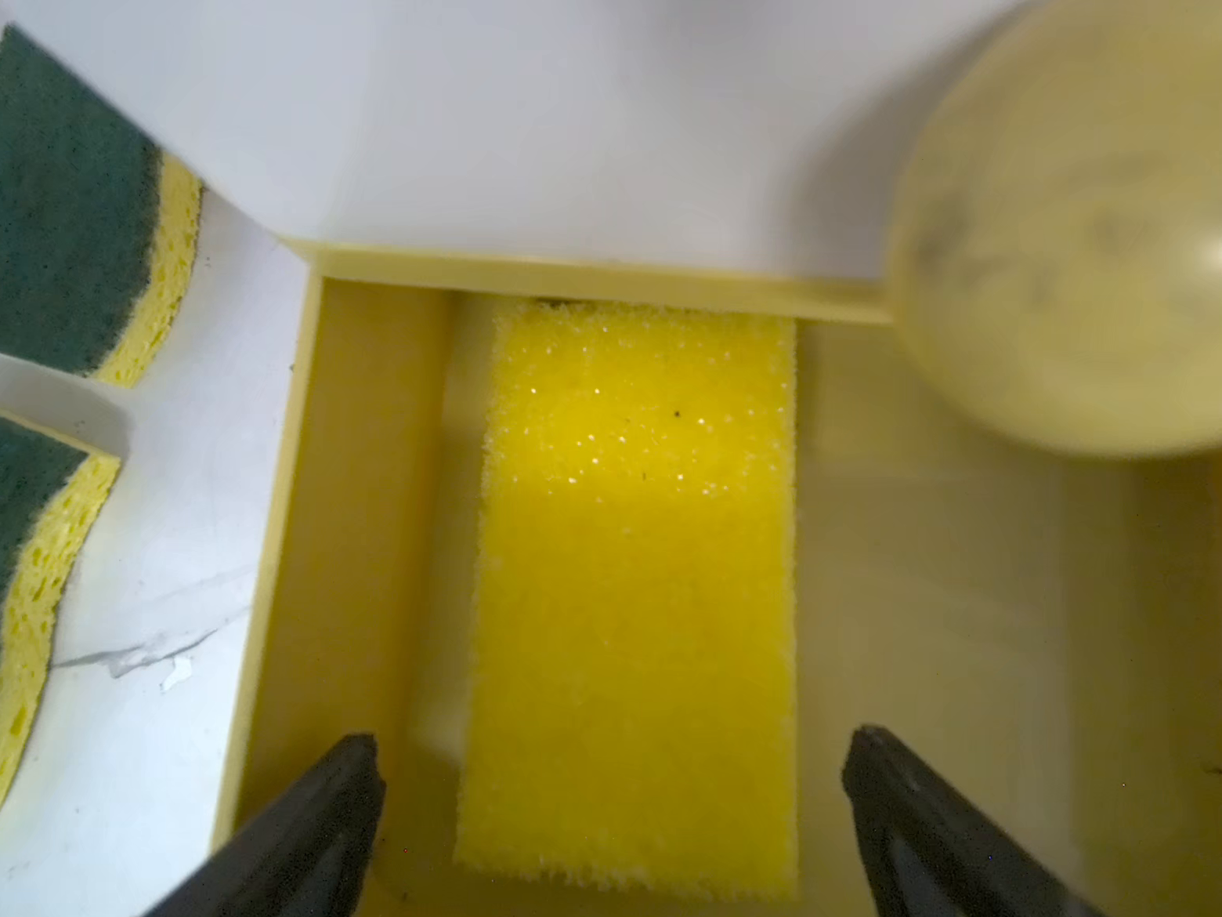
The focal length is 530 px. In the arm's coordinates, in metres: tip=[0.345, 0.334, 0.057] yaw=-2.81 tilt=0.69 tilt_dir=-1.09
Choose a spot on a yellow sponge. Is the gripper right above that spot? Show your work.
Yellow sponge: pixel (639, 586)
Spot straight below the gripper: (619, 739)
Offset right in the picture: about 0.004 m
Offset up in the picture: about 0.028 m
Picture right, in the arm's axes = (cos(yaw), sin(yaw)) = (cos(-2.81), sin(-2.81)) = (-0.946, -0.326)
Picture up, in the arm's axes = (-sin(yaw), cos(yaw)) = (0.326, -0.946)
Move = offset right * picture right + offset up * picture up = 0.004 * (-0.946, -0.326) + 0.028 * (0.326, -0.946) = (0.005, -0.028) m
New position = tip + move = (0.345, 0.334) + (0.005, -0.028) = (0.350, 0.306) m
Length of the move = sqrt(0.005^2 + (-0.028)^2) = 0.028 m
Lined up (within 0.02 m)? 0.028 >= 0.02, so no
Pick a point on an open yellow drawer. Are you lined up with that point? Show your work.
Open yellow drawer: pixel (345, 488)
Spot straight below the gripper: (619, 739)
Offset right in the picture: about -0.052 m
Offset up in the picture: about 0.045 m
Picture right, in the arm's axes = (cos(yaw), sin(yaw)) = (cos(-2.81), sin(-2.81)) = (-0.946, -0.326)
Picture up, in the arm's axes = (-sin(yaw), cos(yaw)) = (0.326, -0.946)
Move = offset right * picture right + offset up * picture up = -0.052 * (-0.946, -0.326) + 0.045 * (0.326, -0.946) = (0.064, -0.026) m
New position = tip + move = (0.345, 0.334) + (0.064, -0.026) = (0.409, 0.308) m
Length of the move = sqrt(0.064^2 + (-0.026)^2) = 0.069 m
Lined up (within 0.02 m)? 0.069 >= 0.02, so no
